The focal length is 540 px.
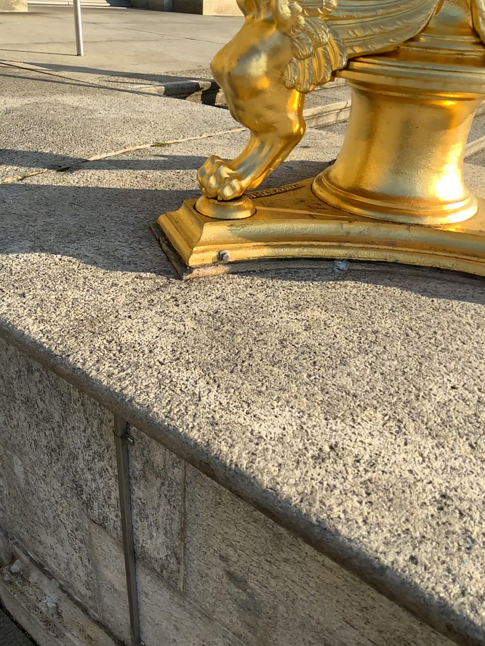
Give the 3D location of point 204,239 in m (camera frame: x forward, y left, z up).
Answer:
(0.89, 0.06, 0.13)

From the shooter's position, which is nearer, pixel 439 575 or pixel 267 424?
pixel 439 575

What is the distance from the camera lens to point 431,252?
92 centimetres

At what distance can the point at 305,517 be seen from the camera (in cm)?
51

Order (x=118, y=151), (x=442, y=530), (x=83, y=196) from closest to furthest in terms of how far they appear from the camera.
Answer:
1. (x=442, y=530)
2. (x=83, y=196)
3. (x=118, y=151)

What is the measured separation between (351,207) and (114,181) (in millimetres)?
564

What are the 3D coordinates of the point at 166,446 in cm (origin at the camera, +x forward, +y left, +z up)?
(59, 8, -14)

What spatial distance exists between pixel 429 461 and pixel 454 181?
0.58 metres

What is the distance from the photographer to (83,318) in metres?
0.76

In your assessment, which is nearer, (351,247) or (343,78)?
(343,78)

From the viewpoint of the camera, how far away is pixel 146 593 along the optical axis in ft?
3.62

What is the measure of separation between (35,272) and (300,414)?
1.65ft

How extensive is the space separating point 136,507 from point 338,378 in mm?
520

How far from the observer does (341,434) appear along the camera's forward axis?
1.94 ft

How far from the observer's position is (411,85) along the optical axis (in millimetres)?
762

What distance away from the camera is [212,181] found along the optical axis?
2.98 ft

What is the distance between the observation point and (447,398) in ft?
2.13

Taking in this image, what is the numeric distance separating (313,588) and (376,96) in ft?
2.59

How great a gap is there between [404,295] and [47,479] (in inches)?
34.4

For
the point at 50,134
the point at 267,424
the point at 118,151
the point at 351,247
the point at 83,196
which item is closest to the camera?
the point at 267,424

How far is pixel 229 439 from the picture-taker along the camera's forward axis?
58 cm

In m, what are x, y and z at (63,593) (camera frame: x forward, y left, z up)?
(1.41, 0.47, -0.73)

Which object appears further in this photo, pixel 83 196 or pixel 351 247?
pixel 83 196
